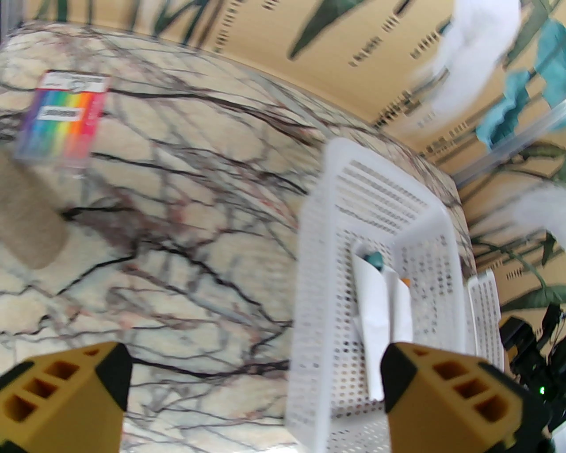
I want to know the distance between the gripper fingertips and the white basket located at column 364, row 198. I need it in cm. approx 31.8 centimeters
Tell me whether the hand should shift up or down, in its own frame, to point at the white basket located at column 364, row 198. down
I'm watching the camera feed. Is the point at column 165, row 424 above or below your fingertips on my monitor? below
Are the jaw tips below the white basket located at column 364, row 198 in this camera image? yes
